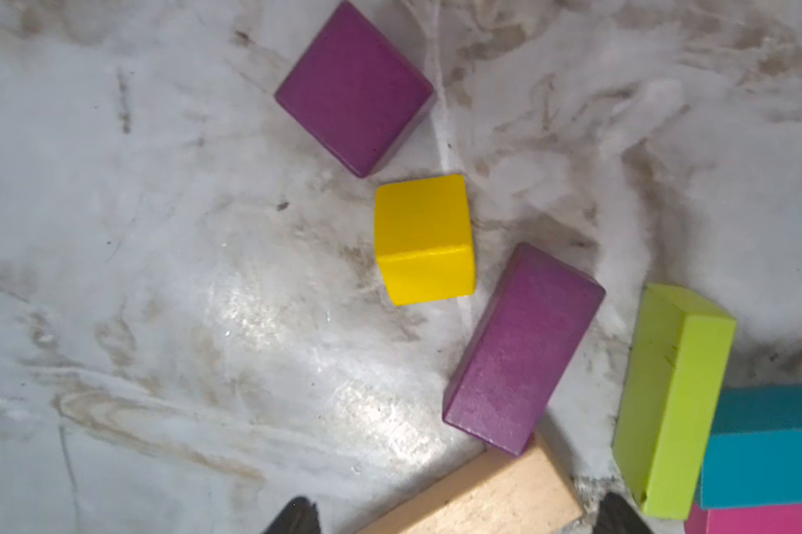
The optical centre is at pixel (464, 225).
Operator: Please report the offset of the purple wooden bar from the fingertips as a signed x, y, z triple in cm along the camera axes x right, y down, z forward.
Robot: (2.0, -2.1, 5.3)
